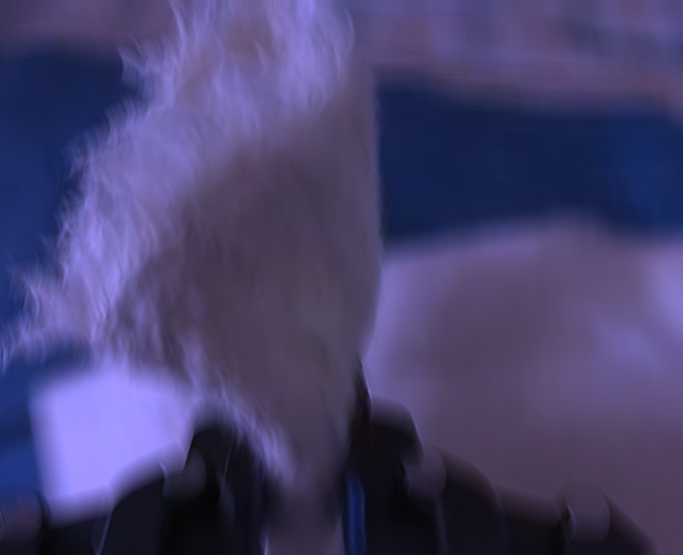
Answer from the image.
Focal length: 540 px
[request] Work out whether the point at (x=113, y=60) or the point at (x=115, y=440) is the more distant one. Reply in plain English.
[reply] The point at (x=113, y=60) sits farther back.
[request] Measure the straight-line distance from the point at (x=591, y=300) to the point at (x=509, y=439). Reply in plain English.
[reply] I'd say 11.4cm.
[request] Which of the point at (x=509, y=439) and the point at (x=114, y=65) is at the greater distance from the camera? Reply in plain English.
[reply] The point at (x=114, y=65) is further.
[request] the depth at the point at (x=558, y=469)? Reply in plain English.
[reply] About 28.2cm from the camera.
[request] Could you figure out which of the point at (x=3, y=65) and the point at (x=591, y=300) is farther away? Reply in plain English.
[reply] The point at (x=3, y=65) is further away.
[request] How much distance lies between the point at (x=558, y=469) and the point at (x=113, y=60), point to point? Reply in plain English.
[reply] About 57.4cm.
